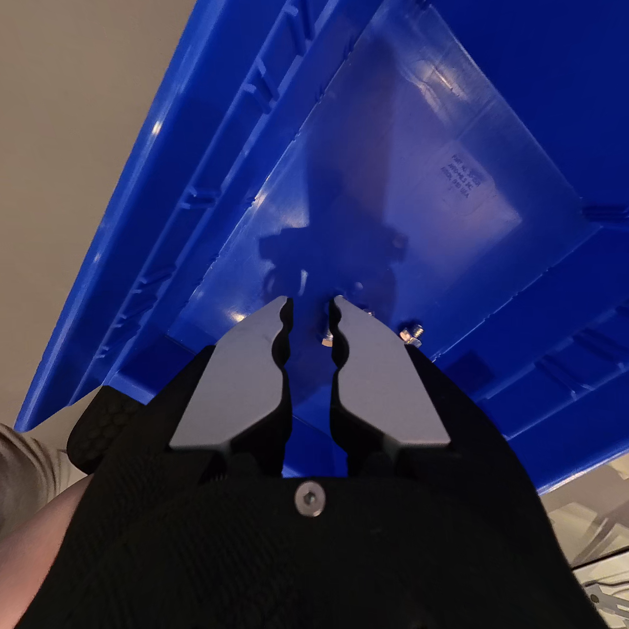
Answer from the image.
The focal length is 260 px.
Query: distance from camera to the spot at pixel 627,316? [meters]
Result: About 0.133 m from the camera.
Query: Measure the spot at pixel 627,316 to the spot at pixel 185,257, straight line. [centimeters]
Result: About 22.9 cm apart.
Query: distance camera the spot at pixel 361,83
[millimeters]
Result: Roughly 143 mm from the viewpoint.
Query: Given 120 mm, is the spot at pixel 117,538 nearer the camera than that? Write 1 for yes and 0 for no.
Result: 1
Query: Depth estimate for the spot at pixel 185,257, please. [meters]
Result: The depth is 0.140 m.
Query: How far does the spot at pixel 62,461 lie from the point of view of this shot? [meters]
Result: Approximately 0.364 m.
